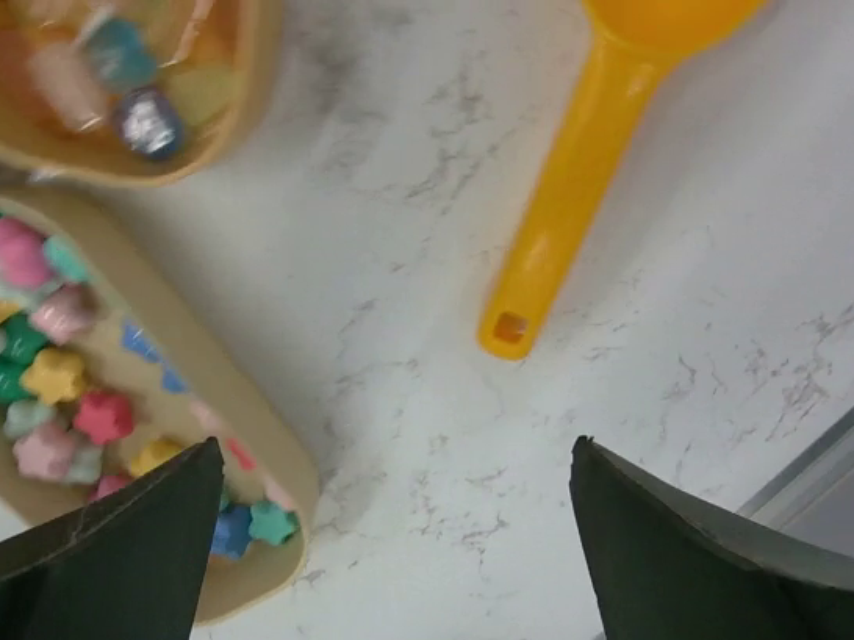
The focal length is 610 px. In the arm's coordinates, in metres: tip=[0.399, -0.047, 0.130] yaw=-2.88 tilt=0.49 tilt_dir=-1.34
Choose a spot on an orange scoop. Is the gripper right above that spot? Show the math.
Orange scoop: at (645, 38)
Where the gripper would land: (393, 326)
Gap right in the picture ~ 0.073 m
Gap up in the picture ~ 0.101 m
Picture right, in the arm's axes = (cos(yaw), sin(yaw)) = (cos(-2.88), sin(-2.88)) = (-0.966, -0.259)
Picture up, in the arm's axes = (-sin(yaw), cos(yaw)) = (0.259, -0.966)
Move = gap right * picture right + gap up * picture up = 0.073 * (-0.966, -0.259) + 0.101 * (0.259, -0.966) = (-0.044, -0.116) m
Goal = tip + move = (0.399, -0.047) + (-0.044, -0.116) = (0.355, -0.163) m
Length of the move = sqrt((-0.044)**2 + (-0.116)**2) = 0.124 m
Lined up (within 0.02 m)? 0.124 >= 0.02, so no
